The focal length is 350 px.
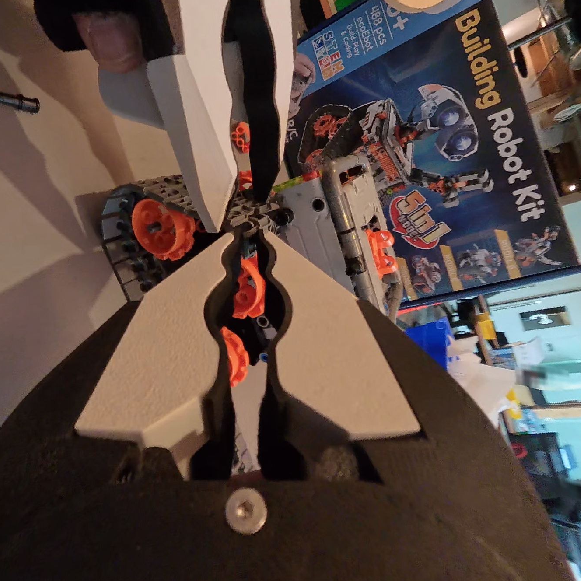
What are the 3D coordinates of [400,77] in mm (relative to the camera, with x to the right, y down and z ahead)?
(107, -216, 355)

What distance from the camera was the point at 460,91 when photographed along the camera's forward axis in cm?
34.1

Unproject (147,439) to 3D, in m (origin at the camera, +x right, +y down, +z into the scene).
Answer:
(-0.026, 0.026, 0.062)

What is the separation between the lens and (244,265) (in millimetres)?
154

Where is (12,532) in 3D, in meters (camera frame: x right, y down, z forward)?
(-0.040, 0.034, 0.048)

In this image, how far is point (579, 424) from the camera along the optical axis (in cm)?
553.9

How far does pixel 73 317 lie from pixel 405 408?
151 millimetres

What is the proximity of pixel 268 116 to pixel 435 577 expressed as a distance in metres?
0.156

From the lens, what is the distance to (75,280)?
6.34 inches

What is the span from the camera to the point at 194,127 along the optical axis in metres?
0.111

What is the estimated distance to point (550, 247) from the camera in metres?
0.341

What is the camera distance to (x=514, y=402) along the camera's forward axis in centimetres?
428.1

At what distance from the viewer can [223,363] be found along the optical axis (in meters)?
0.077

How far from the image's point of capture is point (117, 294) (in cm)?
18.0

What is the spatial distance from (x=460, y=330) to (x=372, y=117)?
14.506 ft

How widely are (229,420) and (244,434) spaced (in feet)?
0.087
